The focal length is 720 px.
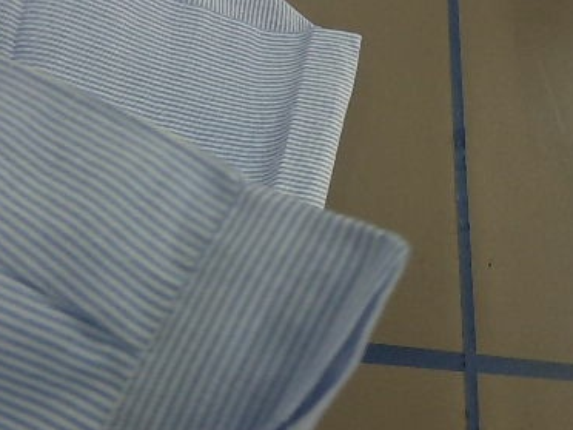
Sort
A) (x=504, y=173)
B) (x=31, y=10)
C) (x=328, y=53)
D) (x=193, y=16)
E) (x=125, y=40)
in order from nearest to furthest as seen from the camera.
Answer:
(x=31, y=10), (x=125, y=40), (x=193, y=16), (x=328, y=53), (x=504, y=173)

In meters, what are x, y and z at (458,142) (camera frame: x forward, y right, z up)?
(0.435, 0.103, 0.044)

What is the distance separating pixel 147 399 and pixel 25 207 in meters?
0.069

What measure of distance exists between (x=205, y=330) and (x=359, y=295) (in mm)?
46

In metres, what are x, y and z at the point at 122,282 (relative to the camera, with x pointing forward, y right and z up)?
(0.215, -0.049, -0.020)

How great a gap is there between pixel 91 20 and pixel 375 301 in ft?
0.581

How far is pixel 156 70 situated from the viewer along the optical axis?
315mm

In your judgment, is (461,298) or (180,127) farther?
(461,298)

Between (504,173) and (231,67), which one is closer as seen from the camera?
(231,67)

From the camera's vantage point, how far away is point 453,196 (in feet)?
1.386

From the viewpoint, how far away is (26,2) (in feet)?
0.932

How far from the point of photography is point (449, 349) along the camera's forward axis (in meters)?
0.394

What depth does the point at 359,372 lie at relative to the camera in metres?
0.354

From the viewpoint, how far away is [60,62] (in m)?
0.285

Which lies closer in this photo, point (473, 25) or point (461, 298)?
point (461, 298)

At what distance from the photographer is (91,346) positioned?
214 mm

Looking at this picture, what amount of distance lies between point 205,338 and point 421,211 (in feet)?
0.723

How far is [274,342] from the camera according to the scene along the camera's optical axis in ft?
0.684

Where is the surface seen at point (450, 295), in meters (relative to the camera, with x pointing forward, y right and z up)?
(0.404, 0.090, -0.044)

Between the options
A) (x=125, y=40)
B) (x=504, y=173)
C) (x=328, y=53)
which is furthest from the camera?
(x=504, y=173)

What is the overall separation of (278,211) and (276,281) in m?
0.021

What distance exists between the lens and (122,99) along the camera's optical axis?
0.986 ft
